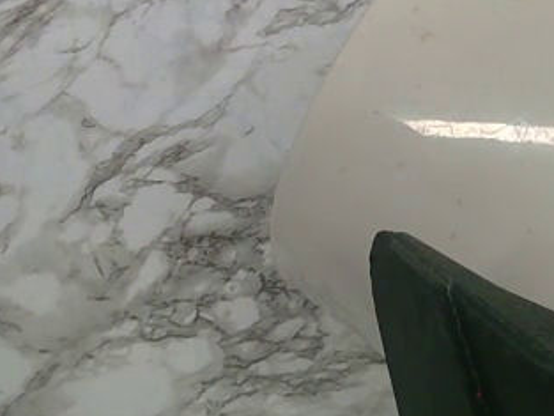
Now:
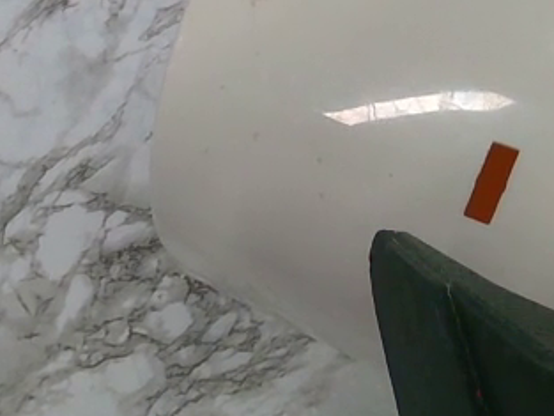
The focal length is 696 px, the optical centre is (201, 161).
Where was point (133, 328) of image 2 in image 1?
[201, 312]
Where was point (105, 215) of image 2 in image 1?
[192, 198]
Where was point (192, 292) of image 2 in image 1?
[264, 290]
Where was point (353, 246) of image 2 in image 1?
hidden
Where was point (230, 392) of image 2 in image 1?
[284, 394]
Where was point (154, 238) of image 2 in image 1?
[237, 230]
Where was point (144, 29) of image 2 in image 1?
[263, 25]
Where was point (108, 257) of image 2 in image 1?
[189, 240]
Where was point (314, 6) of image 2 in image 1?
[484, 52]
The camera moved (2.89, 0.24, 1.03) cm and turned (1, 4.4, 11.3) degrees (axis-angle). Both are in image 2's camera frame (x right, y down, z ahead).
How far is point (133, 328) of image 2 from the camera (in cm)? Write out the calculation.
Same point in image 1: (201, 312)
Lens distortion: small
With the camera's turn undone = (201, 312) rotated by (-1, -4.4, -11.3) degrees = (179, 327)
Shift in x = 179 - 133 = 46 px
Pixels from centre = 179 - 201 = -22 px
Depth = (focal length * move right - pixels from centre * move ahead) / shift = (696 * 2.89 - (-22) * 1.03) / 46 = (2011.44 - (-22.66)) / 46 = 2034.1 / 46 = 44.2 cm
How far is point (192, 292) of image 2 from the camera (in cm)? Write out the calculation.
Same point in image 1: (264, 290)
Lens distortion: small
With the camera's turn undone = (264, 290) rotated by (-1, -4.4, -11.3) degrees = (236, 292)
Shift in x = 236 - 192 = 44 px
Pixels from centre = 236 - 201 = 35 px
Depth = (focal length * move right - pixels from centre * move ahead) / shift = (696 * 2.89 - 35 * 1.03) / 44 = (2011.44 - 36.05) / 44 = 1975.39 / 44 = 44.9 cm
